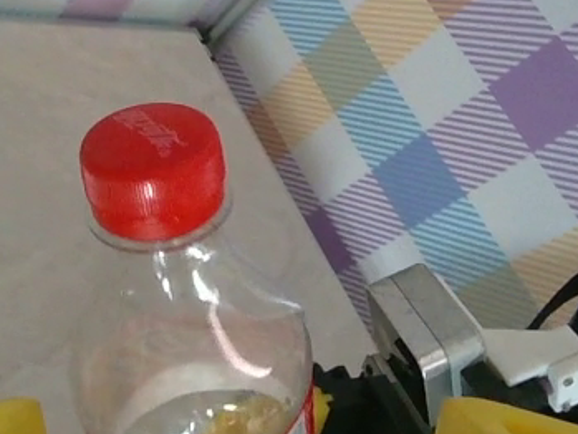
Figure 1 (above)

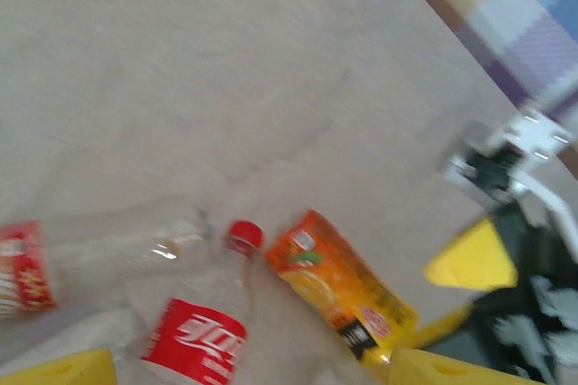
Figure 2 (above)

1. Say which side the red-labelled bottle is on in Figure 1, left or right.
Left
